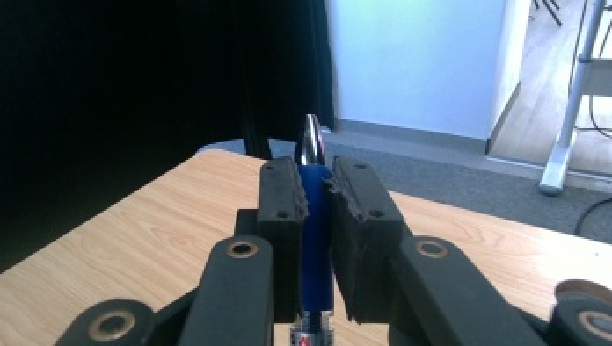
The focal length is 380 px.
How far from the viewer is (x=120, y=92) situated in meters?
1.190

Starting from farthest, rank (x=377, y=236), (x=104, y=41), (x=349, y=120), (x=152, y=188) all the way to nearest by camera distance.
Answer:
(x=349, y=120), (x=104, y=41), (x=152, y=188), (x=377, y=236)

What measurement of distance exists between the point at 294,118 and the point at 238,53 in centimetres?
36.0

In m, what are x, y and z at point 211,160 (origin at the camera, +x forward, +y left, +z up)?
(0.636, 0.159, 0.021)

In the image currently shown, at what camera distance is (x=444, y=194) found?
1.548 metres

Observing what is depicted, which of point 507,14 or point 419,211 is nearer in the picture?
point 419,211

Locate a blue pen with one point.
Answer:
(313, 220)

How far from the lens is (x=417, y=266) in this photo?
6.8cm

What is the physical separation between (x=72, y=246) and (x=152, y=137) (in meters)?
0.909

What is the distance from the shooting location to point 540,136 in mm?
1810

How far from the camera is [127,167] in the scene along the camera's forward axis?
125.9 centimetres

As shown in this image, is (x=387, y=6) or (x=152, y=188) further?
(x=387, y=6)

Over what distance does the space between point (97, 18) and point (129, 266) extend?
0.970 m

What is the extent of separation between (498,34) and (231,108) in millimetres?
1098

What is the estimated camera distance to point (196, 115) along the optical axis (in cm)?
146.6

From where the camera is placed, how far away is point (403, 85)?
1825mm

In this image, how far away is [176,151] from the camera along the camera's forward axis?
1424 millimetres

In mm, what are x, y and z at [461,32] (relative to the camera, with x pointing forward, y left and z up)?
(1585, -632, 574)
